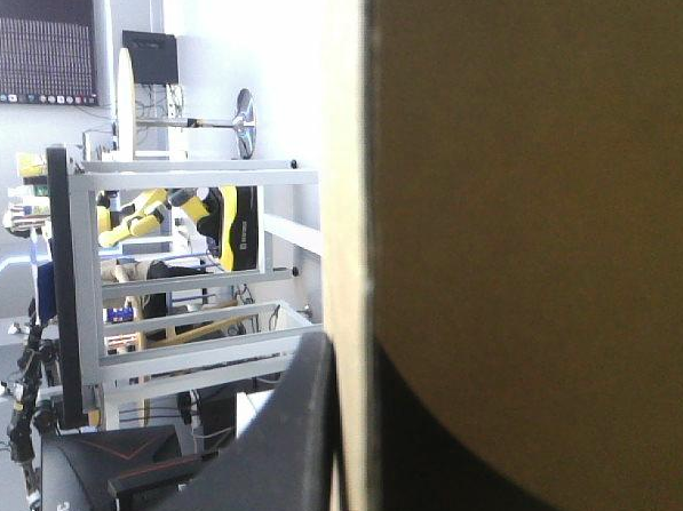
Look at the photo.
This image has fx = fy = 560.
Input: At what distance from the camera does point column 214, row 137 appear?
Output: around 4.22 m
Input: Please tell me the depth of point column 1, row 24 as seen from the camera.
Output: around 3.93 m
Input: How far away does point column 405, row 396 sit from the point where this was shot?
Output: around 0.09 m
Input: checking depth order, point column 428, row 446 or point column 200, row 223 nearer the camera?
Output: point column 428, row 446
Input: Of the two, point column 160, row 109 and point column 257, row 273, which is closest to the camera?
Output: point column 257, row 273
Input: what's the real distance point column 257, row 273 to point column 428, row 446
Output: around 3.31 m
